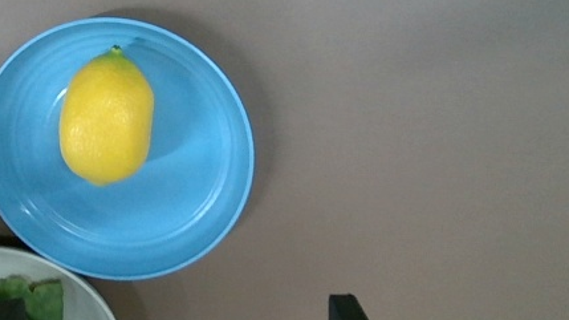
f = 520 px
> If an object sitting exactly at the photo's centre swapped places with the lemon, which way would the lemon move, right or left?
right
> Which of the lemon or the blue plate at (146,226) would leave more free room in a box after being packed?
the lemon
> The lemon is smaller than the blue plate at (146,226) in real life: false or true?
true
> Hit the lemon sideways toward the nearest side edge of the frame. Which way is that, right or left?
left
